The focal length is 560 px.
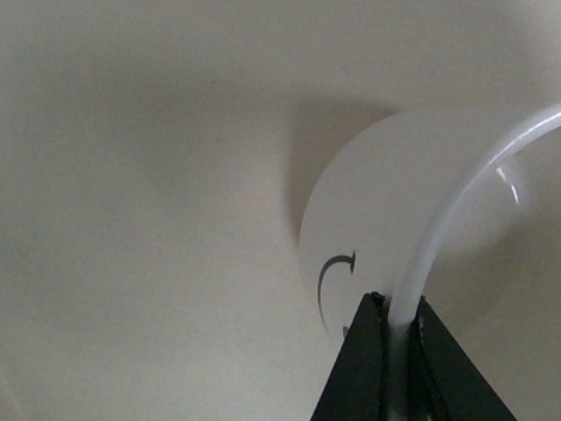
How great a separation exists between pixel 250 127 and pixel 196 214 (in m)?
0.034

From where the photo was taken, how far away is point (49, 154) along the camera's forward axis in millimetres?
185

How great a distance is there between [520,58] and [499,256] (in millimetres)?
73

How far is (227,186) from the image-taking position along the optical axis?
0.625ft

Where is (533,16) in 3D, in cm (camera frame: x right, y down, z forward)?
(9.1, -7.0, 19.2)

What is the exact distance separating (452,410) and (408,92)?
0.140m

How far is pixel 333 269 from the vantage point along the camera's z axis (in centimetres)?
14.4

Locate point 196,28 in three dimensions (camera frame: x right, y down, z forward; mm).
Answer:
(-28, -60, 184)

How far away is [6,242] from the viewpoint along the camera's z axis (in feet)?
0.613

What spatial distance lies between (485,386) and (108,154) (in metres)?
0.145

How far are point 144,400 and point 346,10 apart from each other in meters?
0.149

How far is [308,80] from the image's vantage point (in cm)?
18.9

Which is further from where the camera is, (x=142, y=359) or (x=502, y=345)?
(x=142, y=359)

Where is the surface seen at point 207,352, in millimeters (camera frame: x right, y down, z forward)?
(-24, 48, 197)

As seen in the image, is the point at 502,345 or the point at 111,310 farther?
the point at 111,310

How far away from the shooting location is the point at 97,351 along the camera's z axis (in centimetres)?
19.3

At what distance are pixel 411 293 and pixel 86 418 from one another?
148mm

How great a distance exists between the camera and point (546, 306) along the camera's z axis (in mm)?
166

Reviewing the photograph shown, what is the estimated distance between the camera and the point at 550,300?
6.49 inches

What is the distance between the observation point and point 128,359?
195 mm

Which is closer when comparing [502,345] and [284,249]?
[502,345]
